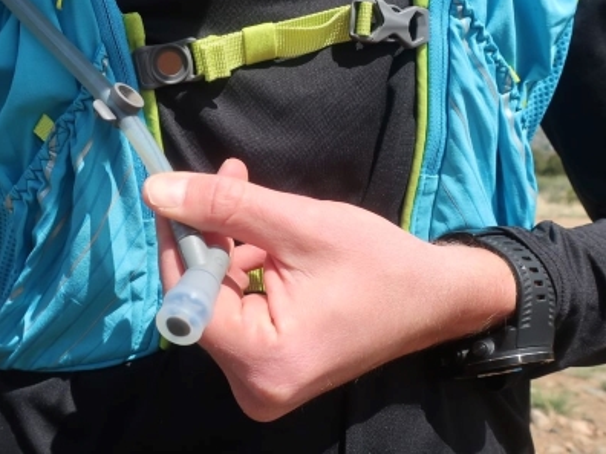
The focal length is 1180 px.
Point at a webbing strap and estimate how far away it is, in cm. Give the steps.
Position in the image: (277, 40)
Endpoints: (195, 60), (371, 16)
Size in the image = √((371 - 195)² + (60 - 16)²) = 181 px
True size ≈ 9.2 cm
Distance = focal length × true size / size in the image = 1180 × 9.2 / 181 = 60.0 cm
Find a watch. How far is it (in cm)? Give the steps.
Position in the image: (516, 329)
Endpoints: (499, 373), (518, 242)
Size in the image = √((518 - 499)² + (373 - 242)²) = 132 px
True size ≈ 6.6 cm
Distance = focal length × true size / size in the image = 1180 × 6.6 / 132 = 59.0 cm
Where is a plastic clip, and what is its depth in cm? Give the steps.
Position in the image: (392, 23)
Endpoints: (351, 19), (429, 29)
Size in the image = √((429 - 351)² + (29 - 19)²) = 79 px
True size ≈ 4.0 cm
Distance = focal length × true size / size in the image = 1180 × 4.0 / 79 = 59.7 cm
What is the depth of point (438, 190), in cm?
61.2
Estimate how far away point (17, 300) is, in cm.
61.3
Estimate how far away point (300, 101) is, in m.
0.607
